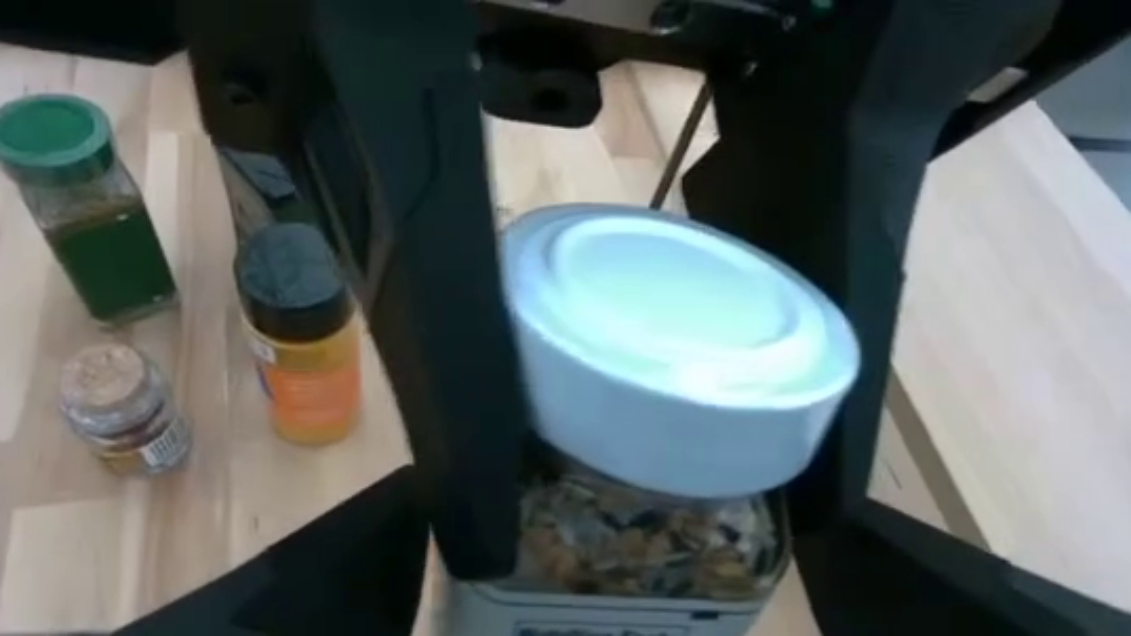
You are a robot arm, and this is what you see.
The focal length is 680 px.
Prompt: Do you know how wide the green jar at (49, 129) is, in cm?
Response: 4.3 centimetres wide.

Prompt: Longest visible extent of the green jar at (49, 129), in cm?
Response: I make the green jar at (49, 129) about 11.1 centimetres.

